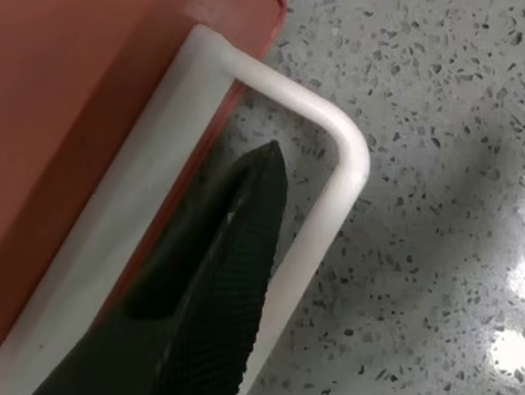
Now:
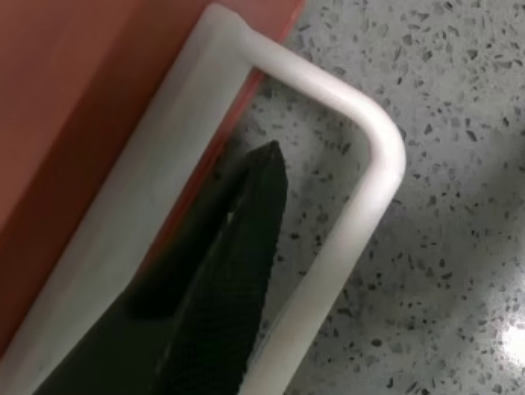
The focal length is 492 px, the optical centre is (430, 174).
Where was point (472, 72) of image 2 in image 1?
[437, 84]
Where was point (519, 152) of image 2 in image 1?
[480, 158]
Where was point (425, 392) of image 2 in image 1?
[394, 378]
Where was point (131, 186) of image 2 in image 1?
[124, 184]
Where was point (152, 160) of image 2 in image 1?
[143, 162]
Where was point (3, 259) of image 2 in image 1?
[15, 245]
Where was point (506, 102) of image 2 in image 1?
[467, 112]
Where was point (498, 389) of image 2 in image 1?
[461, 375]
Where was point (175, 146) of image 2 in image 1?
[164, 150]
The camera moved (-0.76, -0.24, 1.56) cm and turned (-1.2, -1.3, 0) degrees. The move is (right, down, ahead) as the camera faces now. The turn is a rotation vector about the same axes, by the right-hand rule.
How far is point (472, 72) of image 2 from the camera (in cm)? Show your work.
In image 1: (437, 84)
Lens distortion: small
Without the rotation = (437, 84) rotated by (1.2, 1.3, 0) degrees = (448, 73)
Disparity in x = 448 - 472 = -24 px
Pixels from centre = 448 - 430 = 18 px
Depth = (focal length × move right - pixels from centre × move ahead) / disparity = (492 × (-0.76) - 18 × 1.56) / (-24) = (-373.92 - 28.08) / (-24) = -402 / (-24) = 16.8 cm
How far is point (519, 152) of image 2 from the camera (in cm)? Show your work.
In image 1: (480, 158)
Lens distortion: small
Without the rotation = (480, 158) rotated by (1.2, 1.3, 0) degrees = (491, 148)
Disparity in x = 491 - 519 = -28 px
Pixels from centre = 491 - 430 = 61 px
Depth = (focal length × move right - pixels from centre × move ahead) / disparity = (492 × (-0.76) - 61 × 1.56) / (-28) = (-373.92 - 95.16) / (-28) = -469.08 / (-28) = 16.8 cm
